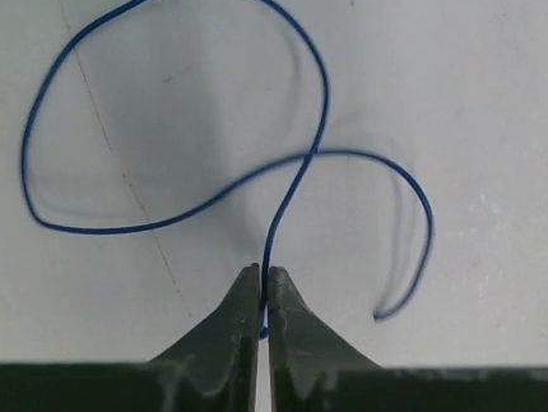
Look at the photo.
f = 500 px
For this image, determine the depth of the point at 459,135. 15.2 cm
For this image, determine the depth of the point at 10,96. 15.0 cm
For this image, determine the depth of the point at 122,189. 15.6 cm
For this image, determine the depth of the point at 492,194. 15.6 cm
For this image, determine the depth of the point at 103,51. 14.7 cm
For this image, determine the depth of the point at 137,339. 16.8 cm
